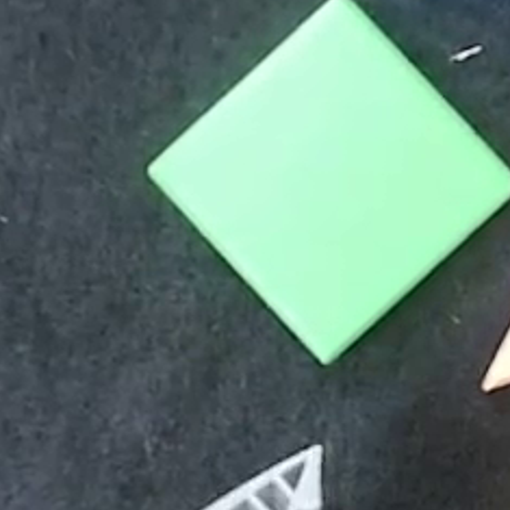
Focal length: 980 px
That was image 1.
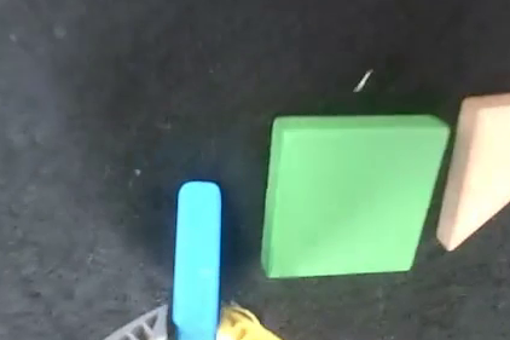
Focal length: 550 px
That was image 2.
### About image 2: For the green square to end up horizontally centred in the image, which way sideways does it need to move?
left

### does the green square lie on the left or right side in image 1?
right

